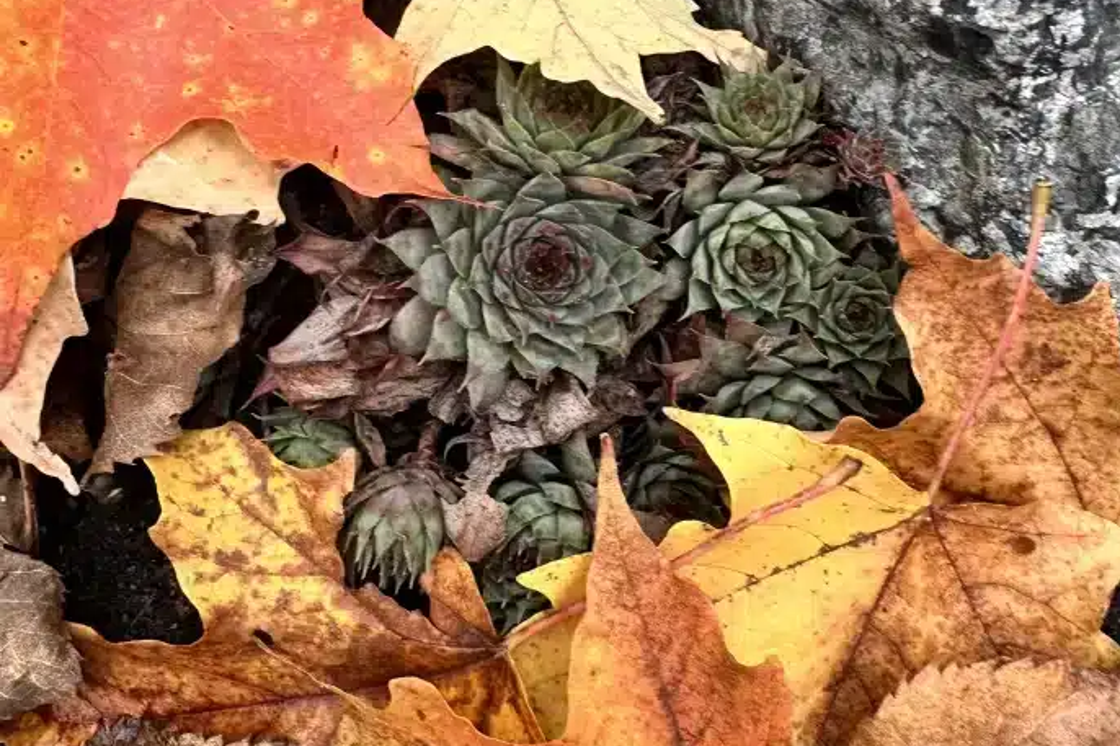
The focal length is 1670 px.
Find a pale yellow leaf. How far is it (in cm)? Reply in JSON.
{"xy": [560, 18], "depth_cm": 32.9}
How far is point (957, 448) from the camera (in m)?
0.315
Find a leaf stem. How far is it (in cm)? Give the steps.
Pixel: (706, 544)
Opposite edges: (505, 643), (859, 467)
Apparent size = sqrt((859 - 505)^2 + (643 - 467)^2) = 395 px
Physical size: about 7.3 cm
Distance from the camera = focal length * physical size / apparent size = 1670 * 7.3 / 395 = 30.9 cm
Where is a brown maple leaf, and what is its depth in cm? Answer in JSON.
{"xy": [1026, 399], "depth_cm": 31.4}
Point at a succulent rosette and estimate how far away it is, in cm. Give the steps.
Pixel: (523, 283)
Opposite edges: (399, 312), (648, 260)
Apparent size = sqrt((648 - 399)^2 + (312 - 260)^2) = 254 px
Physical size: about 5.0 cm
Distance from the camera = focal length * physical size / apparent size = 1670 * 5.0 / 254 = 32.9 cm
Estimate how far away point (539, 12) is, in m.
0.329
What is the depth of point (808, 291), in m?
0.340
